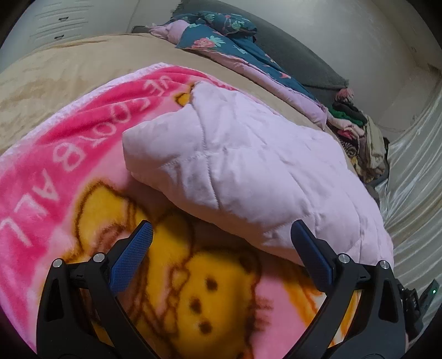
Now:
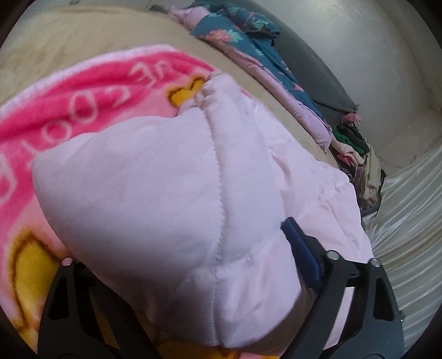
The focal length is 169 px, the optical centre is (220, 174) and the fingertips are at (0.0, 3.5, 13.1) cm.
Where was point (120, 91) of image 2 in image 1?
[142, 100]
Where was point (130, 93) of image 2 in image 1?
[149, 101]
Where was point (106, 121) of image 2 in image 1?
[138, 120]
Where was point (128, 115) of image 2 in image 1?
[152, 115]
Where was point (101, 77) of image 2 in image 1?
[123, 93]
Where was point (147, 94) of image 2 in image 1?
[161, 101]
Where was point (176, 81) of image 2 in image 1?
[178, 89]
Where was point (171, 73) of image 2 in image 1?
[173, 84]
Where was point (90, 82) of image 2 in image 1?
[116, 98]
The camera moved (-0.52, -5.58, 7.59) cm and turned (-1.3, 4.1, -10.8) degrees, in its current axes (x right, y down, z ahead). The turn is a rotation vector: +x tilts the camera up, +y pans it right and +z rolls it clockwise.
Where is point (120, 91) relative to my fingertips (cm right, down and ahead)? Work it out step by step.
Match in image 1: (142, 100)
Lens distortion: too large to triangulate
Depth by eye ≈ 15.8 cm
Right of the camera ≈ -12.0 cm
Down from the camera ≈ -9.9 cm
Offset = (right, down, depth) - fingertips = (-12.0, -9.9, 15.8) - (0.0, 3.5, 13.1) = (-12.0, -13.4, 2.7) cm
Would the fingertips close on that exact spot? no
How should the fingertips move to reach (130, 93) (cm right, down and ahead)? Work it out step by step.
Match in image 1: (149, 101)
Lens distortion: too large to triangulate
Depth by eye ≈ 17.0 cm
Right of the camera ≈ -11.1 cm
Down from the camera ≈ -9.9 cm
Offset = (right, down, depth) - fingertips = (-11.1, -9.9, 17.0) - (0.0, 3.5, 13.1) = (-11.1, -13.4, 3.9) cm
Would the fingertips close on that exact spot? no
